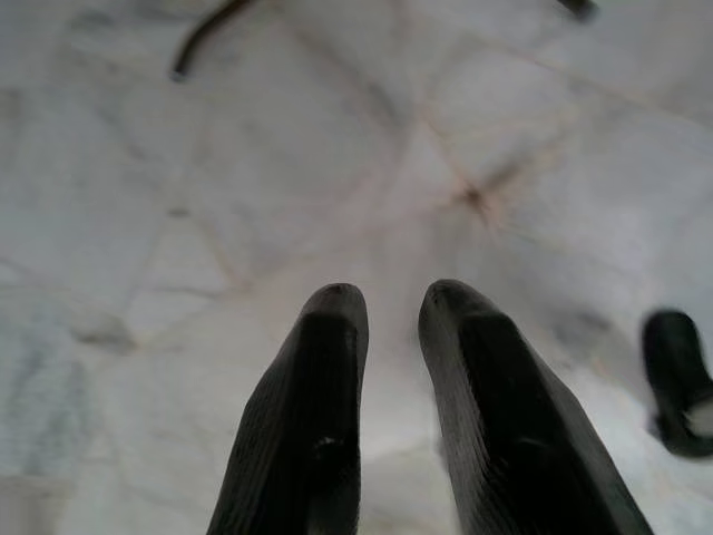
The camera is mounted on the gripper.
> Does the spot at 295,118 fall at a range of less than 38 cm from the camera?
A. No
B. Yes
A.
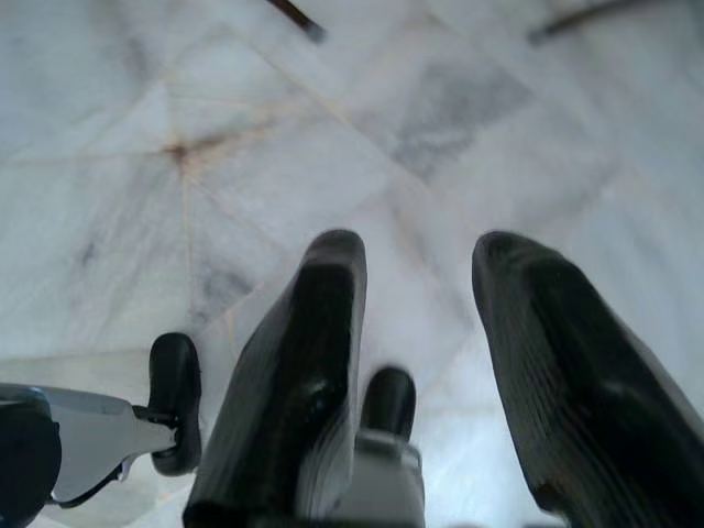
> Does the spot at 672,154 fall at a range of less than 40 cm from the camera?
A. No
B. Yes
A.
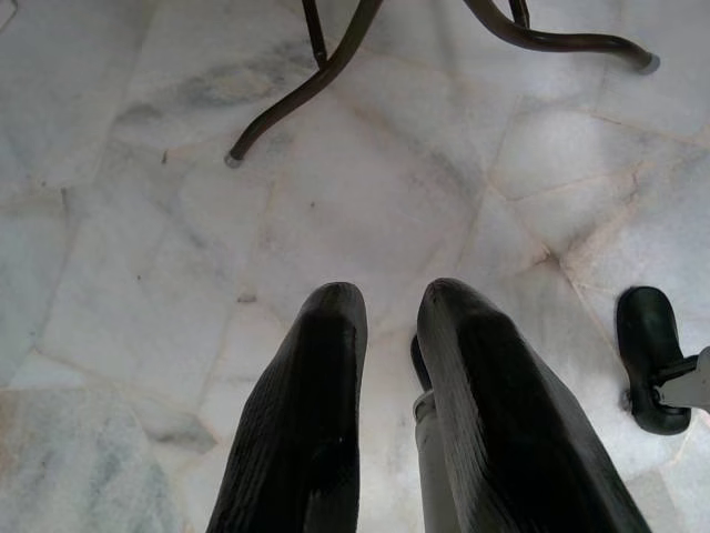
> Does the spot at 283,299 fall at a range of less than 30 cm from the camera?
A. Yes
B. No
B.
